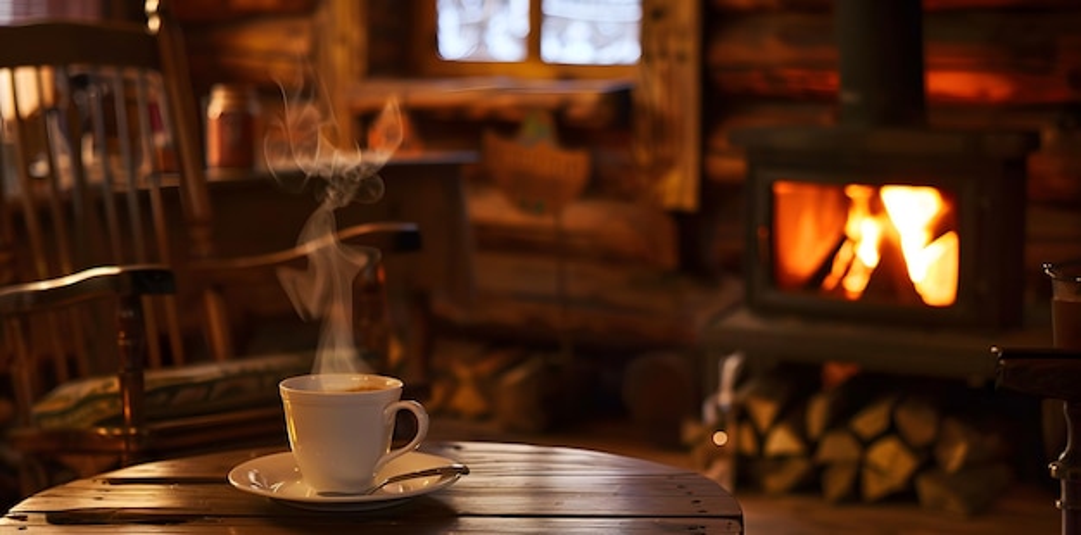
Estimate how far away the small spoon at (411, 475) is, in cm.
160.5
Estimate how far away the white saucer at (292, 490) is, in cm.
157.9
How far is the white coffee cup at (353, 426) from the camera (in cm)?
153.7
